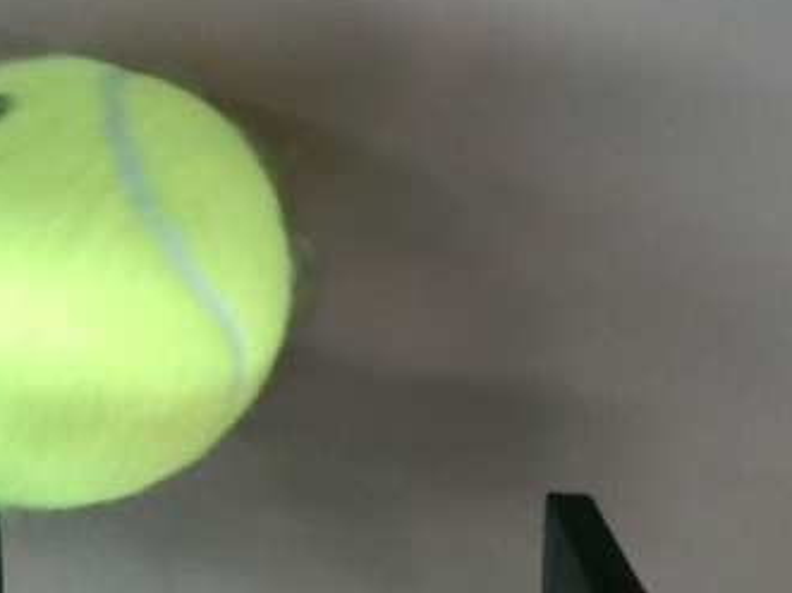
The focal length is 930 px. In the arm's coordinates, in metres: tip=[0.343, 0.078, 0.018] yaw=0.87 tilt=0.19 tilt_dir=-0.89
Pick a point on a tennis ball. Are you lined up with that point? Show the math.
Tennis ball: pixel (58, 283)
Where the gripper would land: (290, 439)
Gap right in the picture ≈ -0.021 m
Gap up in the picture ≈ 0.061 m
Picture right, in the arm's axes = (cos(yaw), sin(yaw)) = (cos(0.87), sin(0.87)) = (0.645, 0.764)
Picture up, in the arm's axes = (-sin(yaw), cos(yaw)) = (-0.764, 0.645)
Move = gap right × picture right + gap up × picture up = -0.021 × (0.645, 0.764) + 0.061 × (-0.764, 0.645) = (-0.060, 0.023) m
New position = tip + move = (0.343, 0.078) + (-0.060, 0.023) = (0.283, 0.101) m
Length of the move = √((-0.060)² + 0.023²) = 0.064 m
Lined up (within 0.02 m)? 0.064 ≥ 0.02, so no
